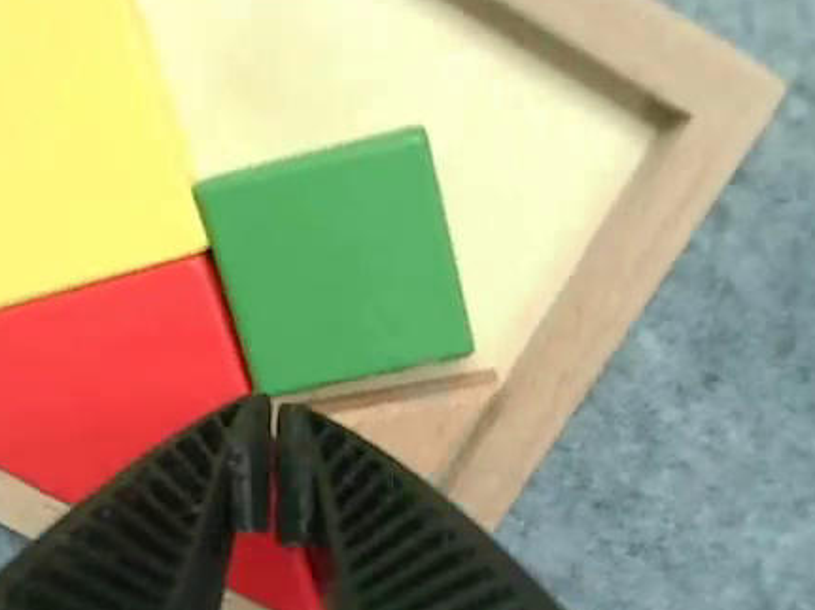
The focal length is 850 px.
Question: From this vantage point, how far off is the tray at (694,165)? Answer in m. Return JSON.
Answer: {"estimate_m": 0.124}

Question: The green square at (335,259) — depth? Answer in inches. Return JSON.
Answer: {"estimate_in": 5.1}

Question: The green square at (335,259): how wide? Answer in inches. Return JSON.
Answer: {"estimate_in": 1.4}

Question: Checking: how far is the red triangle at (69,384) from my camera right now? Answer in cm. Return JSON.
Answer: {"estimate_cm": 13.6}

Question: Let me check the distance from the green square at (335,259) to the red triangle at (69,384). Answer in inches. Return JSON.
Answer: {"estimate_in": 1.9}

